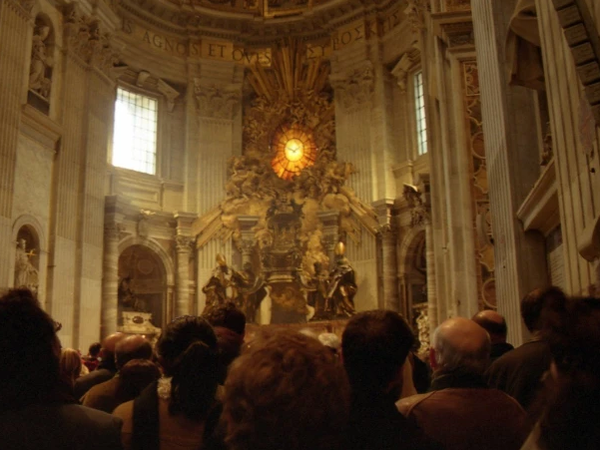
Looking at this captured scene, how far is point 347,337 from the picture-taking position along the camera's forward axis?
7.16ft

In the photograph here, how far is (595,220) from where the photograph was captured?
434cm

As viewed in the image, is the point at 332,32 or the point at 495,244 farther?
the point at 332,32

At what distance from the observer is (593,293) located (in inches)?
67.6

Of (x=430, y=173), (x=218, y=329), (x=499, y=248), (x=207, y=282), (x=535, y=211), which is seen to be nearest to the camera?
(x=218, y=329)

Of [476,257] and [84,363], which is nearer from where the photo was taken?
[84,363]

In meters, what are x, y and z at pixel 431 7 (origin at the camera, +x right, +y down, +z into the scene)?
(2.41, -4.00, 12.23)

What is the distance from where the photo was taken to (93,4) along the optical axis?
16.5 meters

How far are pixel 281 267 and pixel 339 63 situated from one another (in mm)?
7013

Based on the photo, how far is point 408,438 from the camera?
6.63 ft

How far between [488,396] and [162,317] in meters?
17.5

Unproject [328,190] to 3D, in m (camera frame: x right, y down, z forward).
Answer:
(0.87, -1.05, 19.83)

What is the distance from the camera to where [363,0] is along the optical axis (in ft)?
66.8

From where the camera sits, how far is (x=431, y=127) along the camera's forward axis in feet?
45.8

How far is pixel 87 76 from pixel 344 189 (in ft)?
26.0

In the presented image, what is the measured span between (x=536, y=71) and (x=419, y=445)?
5086 mm

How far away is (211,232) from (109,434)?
58.4ft

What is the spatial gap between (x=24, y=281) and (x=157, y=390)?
11861 mm

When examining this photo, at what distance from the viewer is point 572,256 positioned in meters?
5.01

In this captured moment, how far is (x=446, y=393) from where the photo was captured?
2.33 metres

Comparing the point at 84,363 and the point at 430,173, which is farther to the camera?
the point at 430,173

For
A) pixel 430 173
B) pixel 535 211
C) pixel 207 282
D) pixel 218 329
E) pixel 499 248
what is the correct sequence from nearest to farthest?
pixel 218 329 < pixel 535 211 < pixel 499 248 < pixel 430 173 < pixel 207 282

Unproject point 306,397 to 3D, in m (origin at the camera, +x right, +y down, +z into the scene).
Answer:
(0.02, 0.42, 1.60)
